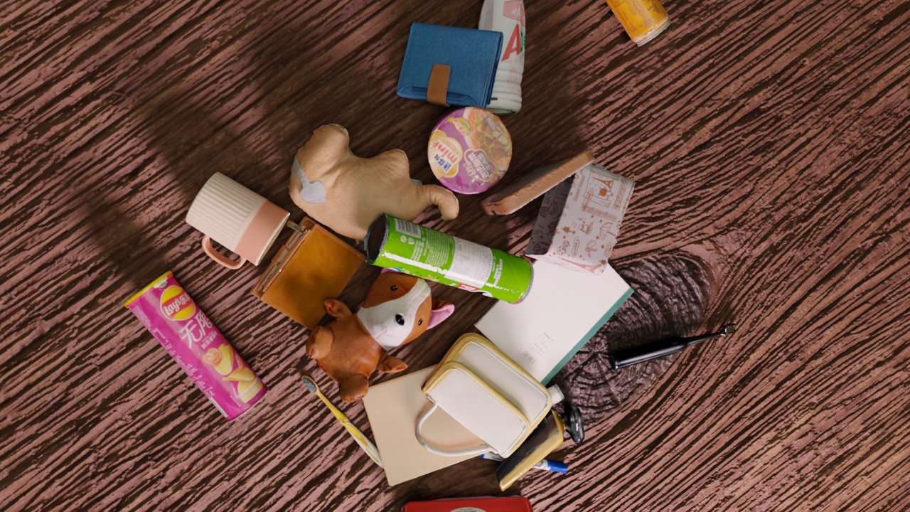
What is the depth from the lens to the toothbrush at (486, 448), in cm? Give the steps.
Edges: (433, 402), (565, 398)
True size parallel to the image plane: about 20.0 cm
Apparent size = sqrt((565 - 433)^2 + (402 - 398)^2) = 132 px
Focal length: about 650 px
Depth = focal length * true size / apparent size = 650 * 20.0 / 132 = 98.5 cm
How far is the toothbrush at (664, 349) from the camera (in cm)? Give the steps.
Edges: (609, 362), (735, 326)
True size parallel to the image plane: about 20.5 cm
Apparent size = sqrt((735 - 609)^2 + (362 - 326)^2) = 131 px
Depth = focal length * true size / apparent size = 650 * 20.5 / 131 = 101.7 cm
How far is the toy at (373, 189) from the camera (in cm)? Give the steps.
Edges: (295, 155), (454, 219)
True size parallel to the image plane: about 23.1 cm
Apparent size = sqrt((454 - 295)^2 + (219 - 155)^2) = 171 px
Depth = focal length * true size / apparent size = 650 * 23.1 / 171 = 87.8 cm
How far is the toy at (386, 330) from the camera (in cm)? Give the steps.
Edges: (321, 368), (429, 285)
True size parallel to the image plane: about 18.7 cm
Apparent size = sqrt((429 - 321)^2 + (368 - 285)^2) = 136 px
Depth = focal length * true size / apparent size = 650 * 18.7 / 136 = 89.4 cm
